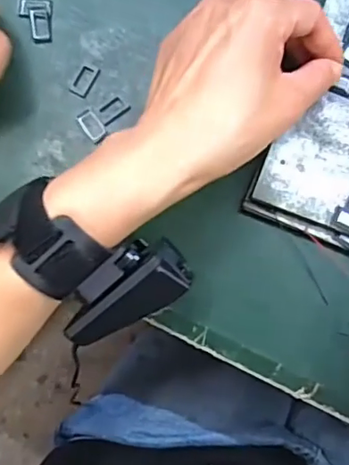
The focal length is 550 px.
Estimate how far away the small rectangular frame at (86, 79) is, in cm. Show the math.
Edge pixels: (92, 67), (75, 95)
Actual size ~ 2.0 cm
Size in pixels = sqrt((92 - 75)**2 + (95 - 67)**2) = 33 px
Depth = focal length * actual size / size in pixels = 550 * 2.0 / 33 = 33.3 cm
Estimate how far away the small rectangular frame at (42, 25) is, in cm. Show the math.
Edge pixels: (39, 7), (41, 43)
Actual size ~ 2.2 cm
Size in pixels = sqrt((41 - 39)**2 + (43 - 7)**2) = 36 px
Depth = focal length * actual size / size in pixels = 550 * 2.2 / 36 = 33.6 cm
